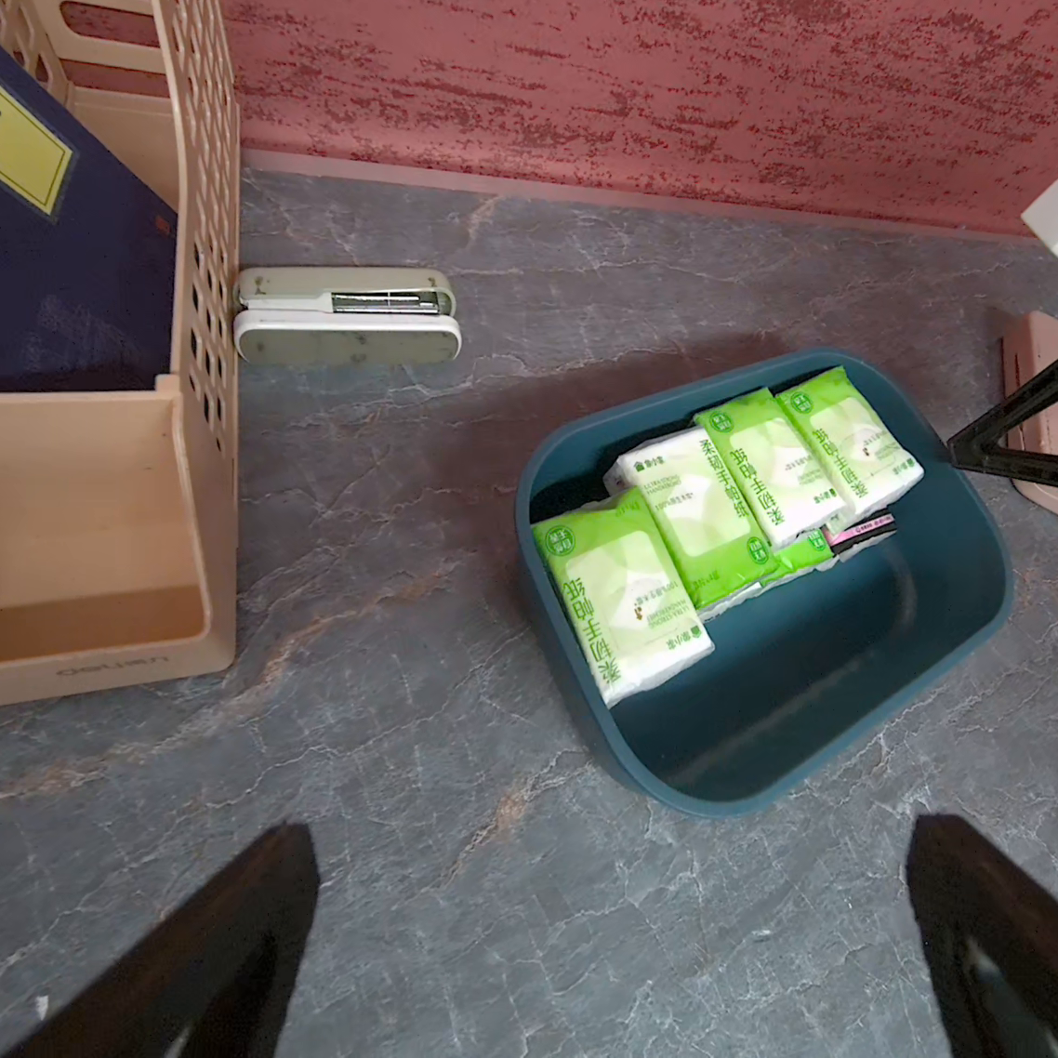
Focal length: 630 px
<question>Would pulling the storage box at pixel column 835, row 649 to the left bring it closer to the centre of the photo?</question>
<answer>yes</answer>
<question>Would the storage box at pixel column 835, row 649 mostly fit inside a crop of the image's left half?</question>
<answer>no</answer>
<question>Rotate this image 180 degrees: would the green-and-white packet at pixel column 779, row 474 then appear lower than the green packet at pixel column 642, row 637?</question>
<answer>yes</answer>
